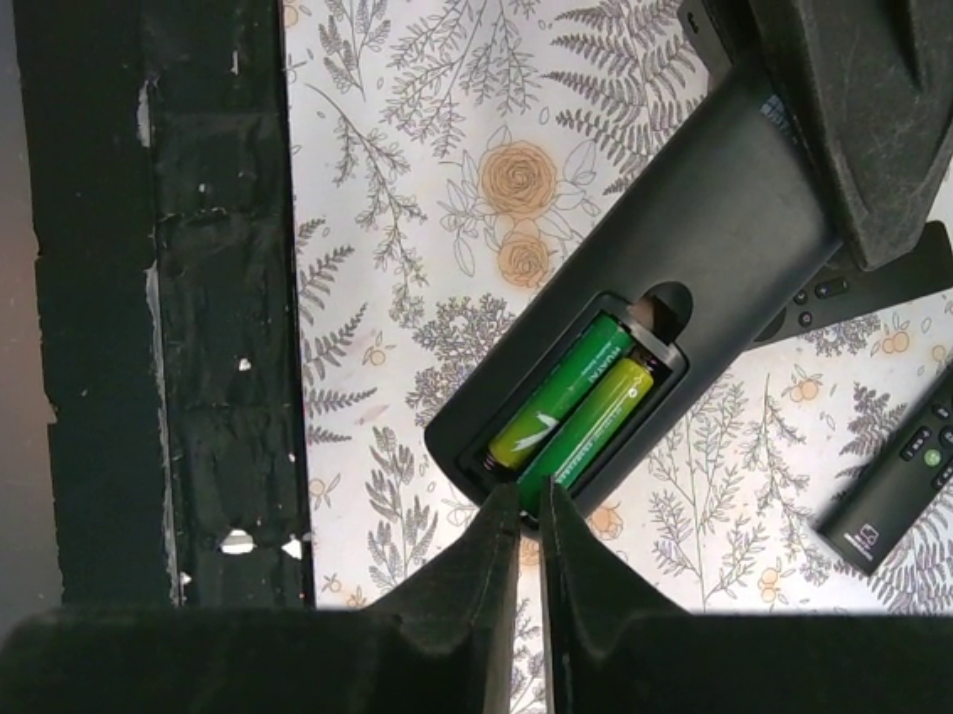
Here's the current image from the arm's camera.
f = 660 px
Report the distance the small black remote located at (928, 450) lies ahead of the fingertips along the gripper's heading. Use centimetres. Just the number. 13.2
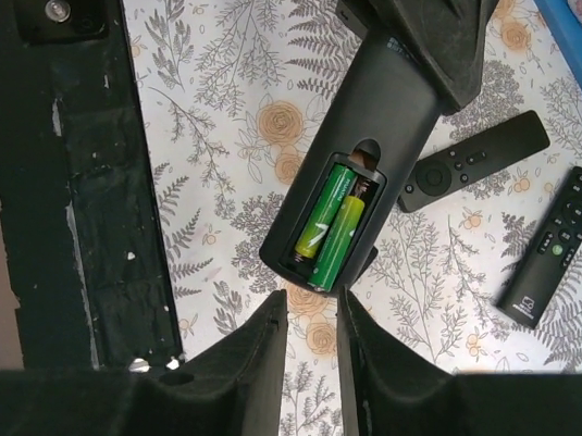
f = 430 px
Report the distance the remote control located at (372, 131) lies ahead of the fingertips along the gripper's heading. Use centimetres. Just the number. 7.4
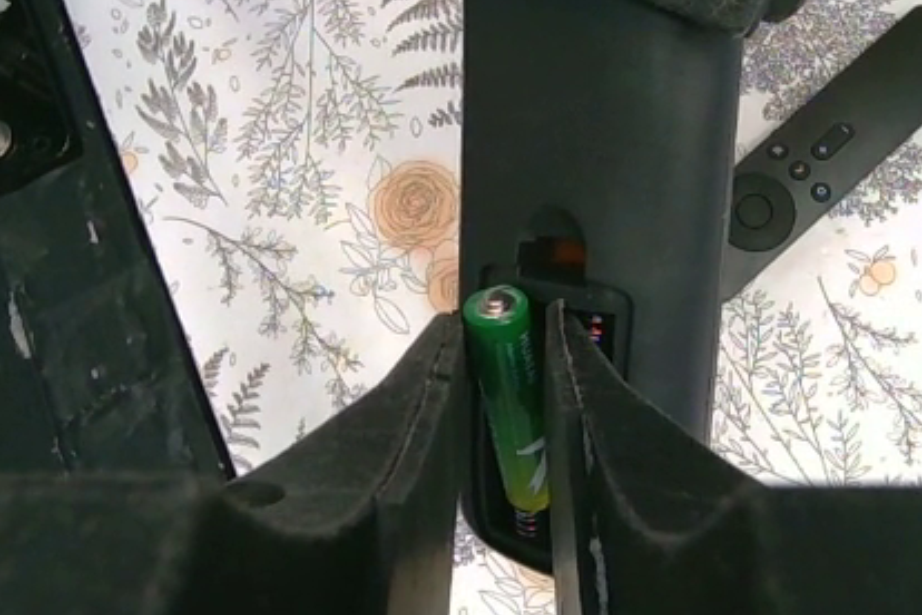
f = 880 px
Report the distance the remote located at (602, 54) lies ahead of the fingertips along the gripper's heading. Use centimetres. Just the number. 2.3
